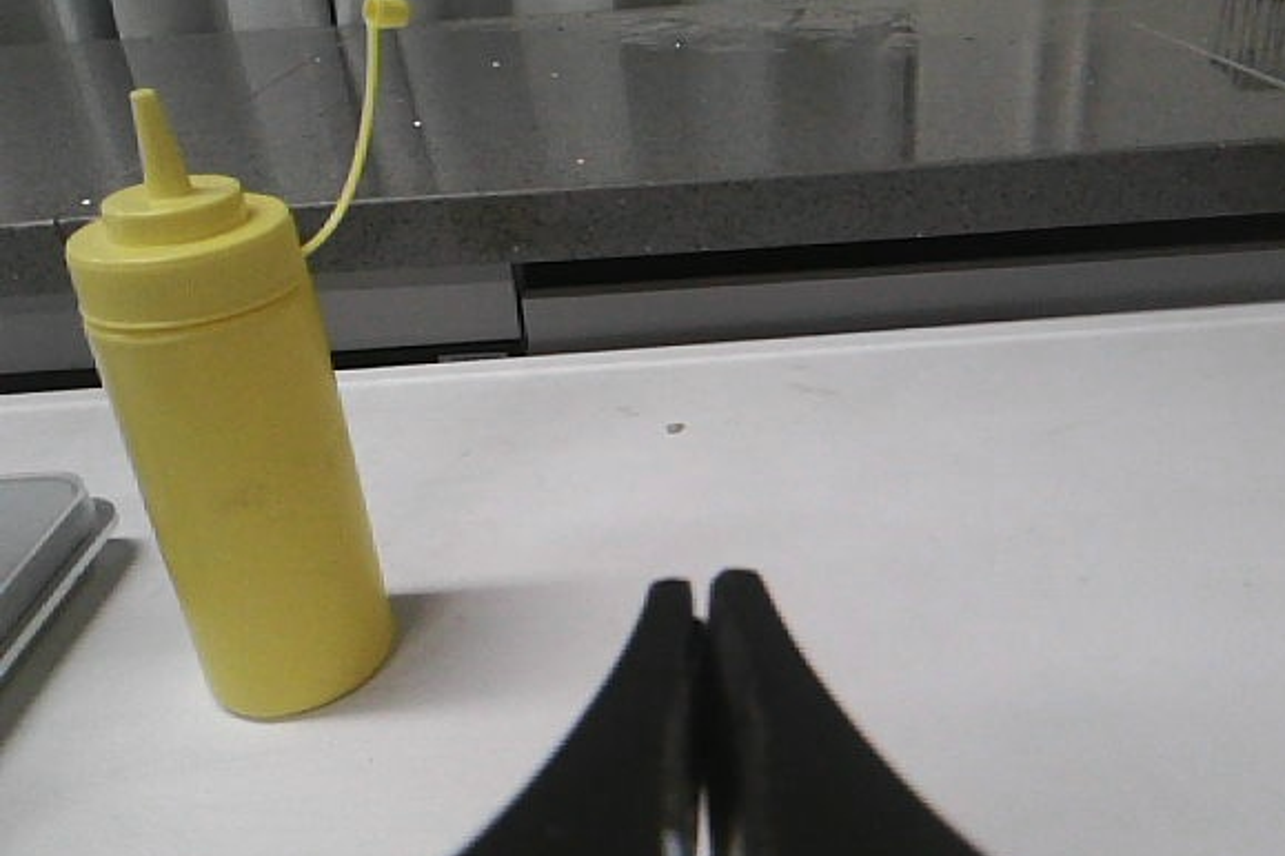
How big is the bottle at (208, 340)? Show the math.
Actual size ≈ 20.2 cm
Opposite edges: (135, 91), (317, 706)
Apparent size = √((317 − 135)² + (706 − 91)²) = 641 px
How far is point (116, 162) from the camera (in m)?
0.659
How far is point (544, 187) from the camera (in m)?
0.567
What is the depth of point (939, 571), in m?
0.417
